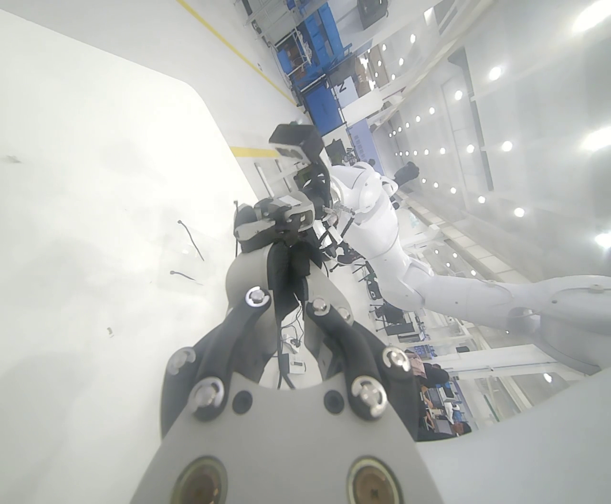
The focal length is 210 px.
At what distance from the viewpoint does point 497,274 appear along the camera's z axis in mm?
4539

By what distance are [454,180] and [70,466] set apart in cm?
699.3

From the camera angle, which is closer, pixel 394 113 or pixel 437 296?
pixel 437 296

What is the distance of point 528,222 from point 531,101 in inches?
80.31

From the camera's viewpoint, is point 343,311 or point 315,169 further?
point 315,169

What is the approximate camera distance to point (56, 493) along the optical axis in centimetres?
18.2

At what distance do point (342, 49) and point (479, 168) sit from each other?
4.12 metres

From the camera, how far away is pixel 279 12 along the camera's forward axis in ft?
13.68

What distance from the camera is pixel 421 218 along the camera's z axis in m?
5.78

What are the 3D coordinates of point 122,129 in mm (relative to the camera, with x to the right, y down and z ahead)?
(-288, -204, 359)

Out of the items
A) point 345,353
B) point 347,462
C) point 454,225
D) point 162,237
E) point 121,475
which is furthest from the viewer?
point 454,225

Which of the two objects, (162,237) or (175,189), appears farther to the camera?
(175,189)

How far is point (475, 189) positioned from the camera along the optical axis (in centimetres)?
492.2

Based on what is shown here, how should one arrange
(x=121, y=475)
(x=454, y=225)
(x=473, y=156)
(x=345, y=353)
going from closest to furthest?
(x=345, y=353), (x=121, y=475), (x=473, y=156), (x=454, y=225)

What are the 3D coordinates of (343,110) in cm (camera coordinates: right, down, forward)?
(133.4, -373.7, 566.7)

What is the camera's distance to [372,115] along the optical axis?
5926 millimetres

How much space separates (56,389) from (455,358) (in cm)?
583.6

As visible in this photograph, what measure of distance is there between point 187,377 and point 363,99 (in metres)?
7.13

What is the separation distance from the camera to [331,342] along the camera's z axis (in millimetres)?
80

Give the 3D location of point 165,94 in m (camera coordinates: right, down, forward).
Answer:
(-0.289, -0.352, 0.480)

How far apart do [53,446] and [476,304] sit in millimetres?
601

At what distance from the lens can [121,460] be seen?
225 mm

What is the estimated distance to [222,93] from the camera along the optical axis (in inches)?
85.51
